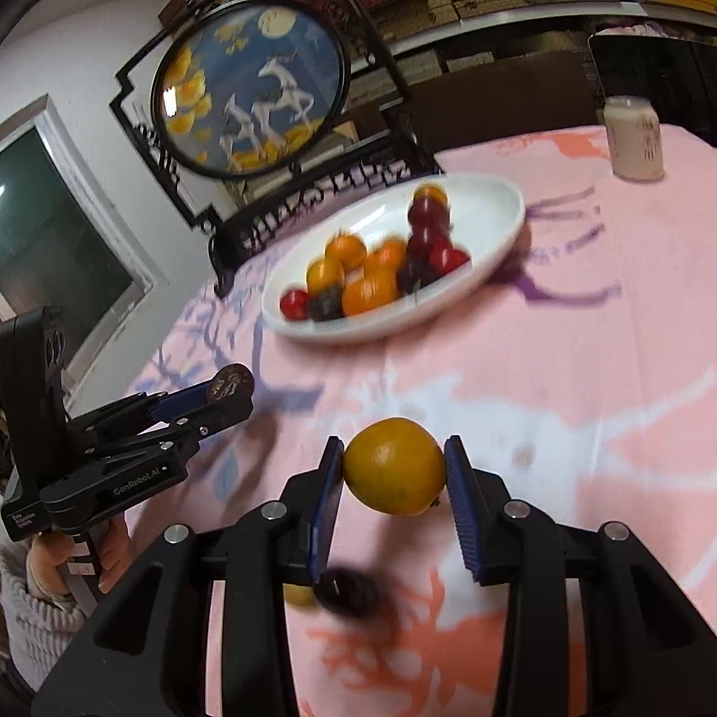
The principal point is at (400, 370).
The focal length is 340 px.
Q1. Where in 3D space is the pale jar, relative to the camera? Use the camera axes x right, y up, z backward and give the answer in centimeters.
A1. 23.9, 22.3, -22.1

